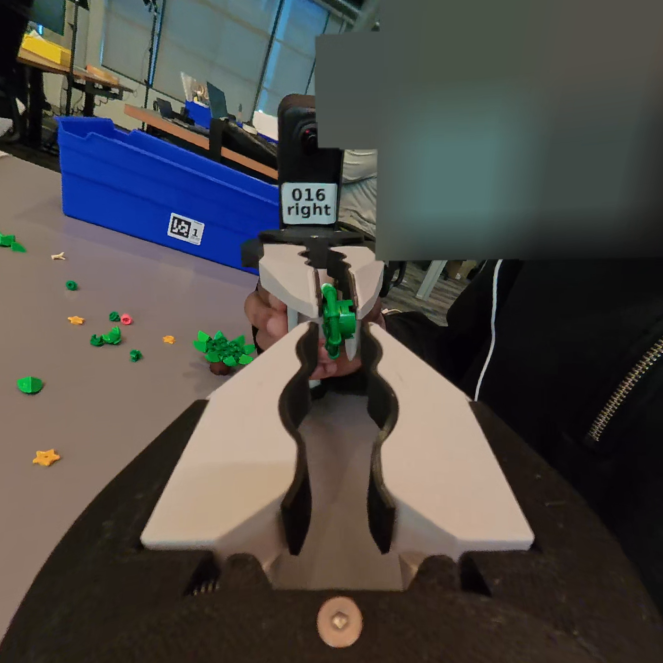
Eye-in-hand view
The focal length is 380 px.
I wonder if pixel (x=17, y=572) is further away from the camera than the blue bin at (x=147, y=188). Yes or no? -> No.
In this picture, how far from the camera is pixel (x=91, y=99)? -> That's 4101 millimeters.
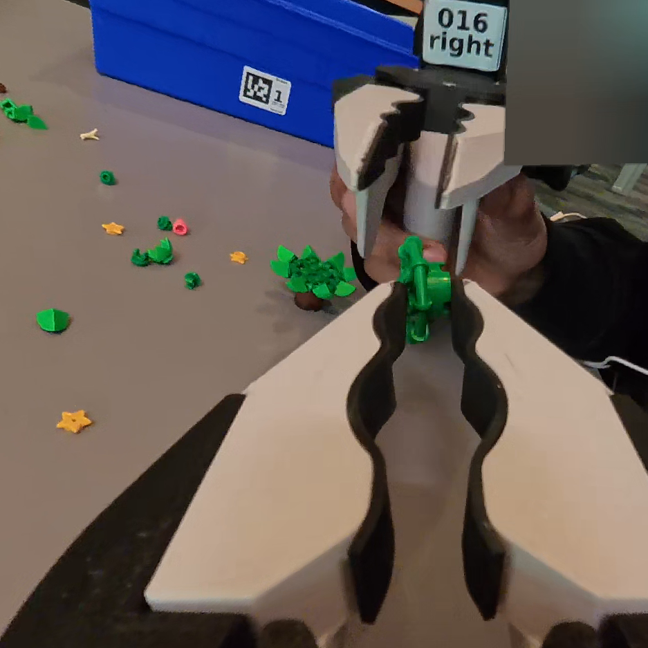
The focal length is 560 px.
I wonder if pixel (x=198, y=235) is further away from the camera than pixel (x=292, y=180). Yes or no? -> No.
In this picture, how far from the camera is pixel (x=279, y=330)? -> That's 299 millimeters.
